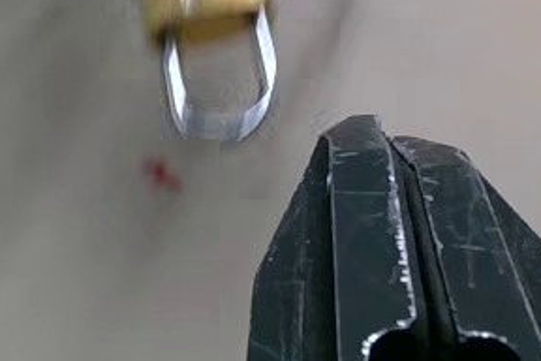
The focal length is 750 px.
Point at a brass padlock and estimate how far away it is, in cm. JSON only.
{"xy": [209, 0], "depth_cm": 13.9}
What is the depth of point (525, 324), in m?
0.064
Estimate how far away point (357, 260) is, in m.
0.067
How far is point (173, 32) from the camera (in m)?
0.141
